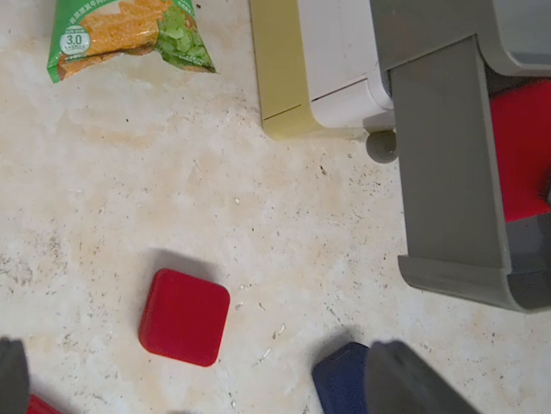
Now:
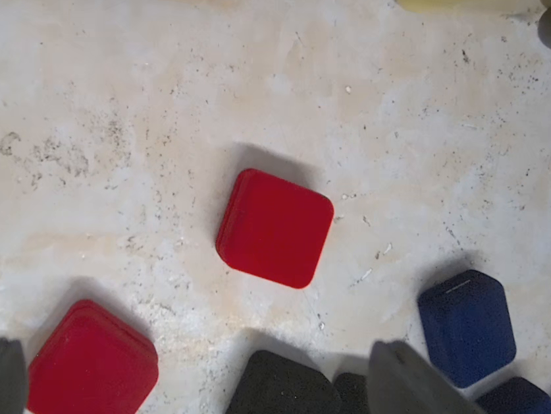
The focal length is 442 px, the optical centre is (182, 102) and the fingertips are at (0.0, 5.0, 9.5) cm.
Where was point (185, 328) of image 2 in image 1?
out of view
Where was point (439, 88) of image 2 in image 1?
[306, 195]
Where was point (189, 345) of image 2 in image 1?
out of view
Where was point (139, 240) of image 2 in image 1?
[75, 337]
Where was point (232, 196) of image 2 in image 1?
[149, 293]
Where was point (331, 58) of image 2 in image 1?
[222, 177]
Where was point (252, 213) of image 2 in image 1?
[167, 306]
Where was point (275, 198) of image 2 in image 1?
[185, 291]
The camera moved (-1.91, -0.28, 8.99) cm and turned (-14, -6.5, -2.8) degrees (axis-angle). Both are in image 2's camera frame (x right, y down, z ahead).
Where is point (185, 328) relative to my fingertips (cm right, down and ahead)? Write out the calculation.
Match in image 1: out of view, so can't triangulate
Estimated depth ≈ 26.5 cm
Right of the camera ≈ 0.1 cm
Down from the camera ≈ 12.6 cm
Offset = (right, down, depth) - fingertips = (0.1, 12.6, 26.5) - (0.0, 5.0, 9.5) = (0.1, 7.6, 17.0) cm
Between the fingers? no
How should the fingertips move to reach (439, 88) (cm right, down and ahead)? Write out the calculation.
Match in image 1: (306, 195)
Lens distortion: small
Corrected for the turn = (306, 195) rotated by (14, 6.5, 2.8) degrees = (357, 94)
Parallax in x = 357 - 439 = -82 px
Pixels from centre = 357 - 182 = 175 px
Depth = (focal length * move right - pixels from centre * move ahead) / parallax = (442 * (-1.91) - 175 * 8.99) / (-82) = (-844.22 - 1573.25) / (-82) = -2417.47 / (-82) = 29.5 cm
Right of the camera = (x - centre x) * depth / focal length = (439 - 182) * 29.5 / 442 = 17.2 cm
Down from the camera = (y - centre y) * depth / focal length = (88 - 102) * 29.5 / 442 = -0.9 cm
Offset = (right, down, depth) - fingertips = (17.2, -0.9, 29.5) - (0.0, 5.0, 9.5) = (17.2, -5.9, 20.0) cm
Between the fingers? no
